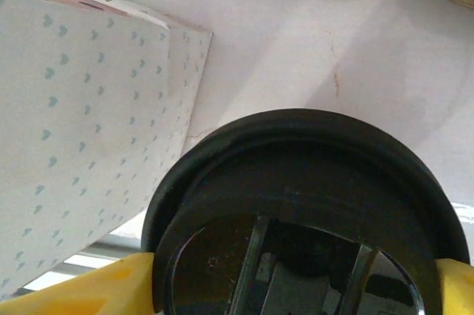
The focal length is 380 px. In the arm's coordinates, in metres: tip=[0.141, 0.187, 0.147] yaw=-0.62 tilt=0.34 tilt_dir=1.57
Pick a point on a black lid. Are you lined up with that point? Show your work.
Black lid: pixel (296, 230)
Spot straight below the gripper: (299, 278)
Error right in the image: about 0.001 m
Error up in the image: about 0.017 m
Image right, in the arm's axes = (cos(yaw), sin(yaw)) = (cos(-0.62), sin(-0.62)) = (0.814, -0.581)
Image up, in the arm's axes = (-sin(yaw), cos(yaw)) = (0.581, 0.814)
Move = error right * image right + error up * image up = 0.001 * (0.814, -0.581) + 0.017 * (0.581, 0.814) = (0.011, 0.013) m
Goal = tip + move = (0.141, 0.187) + (0.011, 0.013) = (0.152, 0.200) m
Distance to move = sqrt(0.011^2 + 0.013^2) = 0.017 m
Lined up (within 0.02 m)? 0.017 < 0.02, so yes
